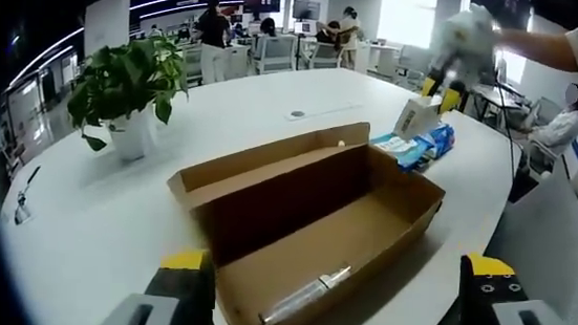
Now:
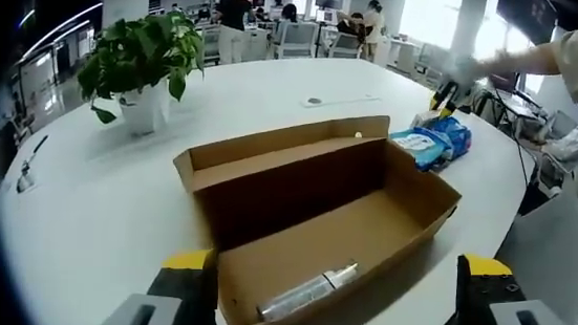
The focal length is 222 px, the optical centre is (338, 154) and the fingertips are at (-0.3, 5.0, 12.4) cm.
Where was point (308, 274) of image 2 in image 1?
[304, 279]
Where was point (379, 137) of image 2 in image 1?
[360, 144]
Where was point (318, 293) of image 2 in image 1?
[315, 295]
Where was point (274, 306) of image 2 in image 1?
[275, 313]
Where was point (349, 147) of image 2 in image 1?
[333, 155]
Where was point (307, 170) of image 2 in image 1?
[295, 181]
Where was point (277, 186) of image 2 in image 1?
[267, 198]
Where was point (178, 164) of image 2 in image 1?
[171, 185]
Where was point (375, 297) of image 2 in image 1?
[371, 296]
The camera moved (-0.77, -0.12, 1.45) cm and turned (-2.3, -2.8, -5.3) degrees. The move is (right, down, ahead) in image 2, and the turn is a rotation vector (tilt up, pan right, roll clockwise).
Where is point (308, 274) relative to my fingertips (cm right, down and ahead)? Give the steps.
Match in image 1: (304, 279)
Lens distortion: too large to triangulate
Estimated depth ~ 23.4 cm
Right of the camera ~ -3.7 cm
Down from the camera ~ 14.2 cm
From the fingertips = (right, down, depth) - fingertips = (-3.7, 14.2, 23.4) - (-0.3, 5.0, 12.4) = (-3.4, 9.2, 11.0) cm
Between the fingers? no
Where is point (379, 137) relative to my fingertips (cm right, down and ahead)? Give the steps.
Match in image 1: (360, 144)
Lens distortion: small
With the camera's turn undone = (360, 144) rotated by (2.3, 2.8, 5.3) degrees = (372, 138)
Shift in x = 372 - 379 = -7 px, too small to triangulate
Estimated depth ~ 35.0 cm
Right of the camera = (x - centre x) * depth / focal length = (379 - 338) * 35.0 / 222 = 6.5 cm
Down from the camera = (y - centre y) * depth / focal length = (137 - 154) * 35.0 / 222 = -2.7 cm
From the fingertips = (right, down, depth) - fingertips = (6.5, -2.7, 35.0) - (-0.3, 5.0, 12.4) = (6.8, -7.7, 22.6) cm
Between the fingers? no
